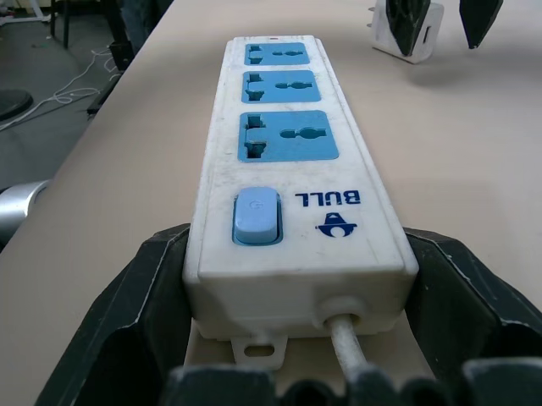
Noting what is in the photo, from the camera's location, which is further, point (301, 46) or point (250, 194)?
point (301, 46)

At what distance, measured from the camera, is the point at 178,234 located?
8.5cm

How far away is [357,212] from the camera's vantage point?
0.292ft

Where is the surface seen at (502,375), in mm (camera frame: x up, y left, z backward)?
(-26, -36, -51)

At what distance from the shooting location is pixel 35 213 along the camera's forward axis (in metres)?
0.149

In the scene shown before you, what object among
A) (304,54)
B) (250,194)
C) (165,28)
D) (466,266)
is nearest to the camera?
(466,266)

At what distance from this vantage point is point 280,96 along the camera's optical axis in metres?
0.146

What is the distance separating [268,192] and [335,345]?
0.042m

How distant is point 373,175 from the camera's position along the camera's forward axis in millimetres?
102

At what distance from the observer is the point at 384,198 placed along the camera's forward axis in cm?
9.3

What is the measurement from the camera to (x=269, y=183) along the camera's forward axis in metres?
0.100

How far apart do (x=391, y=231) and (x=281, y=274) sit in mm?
30

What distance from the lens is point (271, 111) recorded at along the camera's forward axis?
5.36 inches

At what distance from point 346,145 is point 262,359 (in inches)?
2.88

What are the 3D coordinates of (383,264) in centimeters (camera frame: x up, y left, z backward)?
(-1.4, -2.7, -7.7)

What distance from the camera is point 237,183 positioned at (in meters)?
0.101

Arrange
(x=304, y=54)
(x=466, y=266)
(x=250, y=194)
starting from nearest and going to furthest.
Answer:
(x=466, y=266), (x=250, y=194), (x=304, y=54)

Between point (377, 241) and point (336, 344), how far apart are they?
0.088 feet

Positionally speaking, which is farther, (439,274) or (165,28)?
(165,28)

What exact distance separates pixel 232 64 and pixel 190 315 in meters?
0.135

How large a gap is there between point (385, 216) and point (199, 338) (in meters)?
0.063

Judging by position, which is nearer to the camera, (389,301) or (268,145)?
(389,301)

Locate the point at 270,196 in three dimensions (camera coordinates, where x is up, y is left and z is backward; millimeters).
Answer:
(2, -1, -90)
